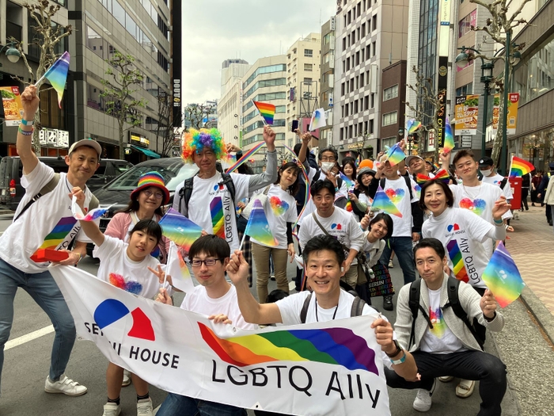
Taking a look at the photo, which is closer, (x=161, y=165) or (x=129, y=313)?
(x=129, y=313)

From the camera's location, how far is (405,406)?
346cm

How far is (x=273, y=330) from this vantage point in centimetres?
263

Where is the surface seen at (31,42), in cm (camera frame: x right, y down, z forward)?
(-1339, -901, 2500)

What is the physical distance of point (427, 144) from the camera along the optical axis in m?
41.8

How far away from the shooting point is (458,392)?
12.0 ft

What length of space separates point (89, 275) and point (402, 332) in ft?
7.37

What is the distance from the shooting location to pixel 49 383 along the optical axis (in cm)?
352

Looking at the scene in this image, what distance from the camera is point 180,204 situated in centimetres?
441

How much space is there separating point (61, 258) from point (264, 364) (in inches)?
61.9

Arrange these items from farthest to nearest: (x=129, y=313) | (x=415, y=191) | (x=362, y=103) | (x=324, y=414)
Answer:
1. (x=362, y=103)
2. (x=415, y=191)
3. (x=129, y=313)
4. (x=324, y=414)

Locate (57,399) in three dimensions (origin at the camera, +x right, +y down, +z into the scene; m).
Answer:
(-1.65, 1.44, 3.44)

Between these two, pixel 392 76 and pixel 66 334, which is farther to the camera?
pixel 392 76

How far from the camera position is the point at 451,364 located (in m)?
3.20

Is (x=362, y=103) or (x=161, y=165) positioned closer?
(x=161, y=165)

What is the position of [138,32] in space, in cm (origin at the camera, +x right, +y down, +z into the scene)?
(-1296, -1649, 4306)

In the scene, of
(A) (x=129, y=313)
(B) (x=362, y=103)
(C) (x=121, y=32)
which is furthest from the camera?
(B) (x=362, y=103)

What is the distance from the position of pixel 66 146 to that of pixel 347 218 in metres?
27.6

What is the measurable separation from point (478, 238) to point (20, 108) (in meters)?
3.88

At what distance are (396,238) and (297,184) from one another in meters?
1.44

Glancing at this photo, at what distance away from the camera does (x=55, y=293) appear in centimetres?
331

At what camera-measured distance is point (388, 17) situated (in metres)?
54.2

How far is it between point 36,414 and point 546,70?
2239cm
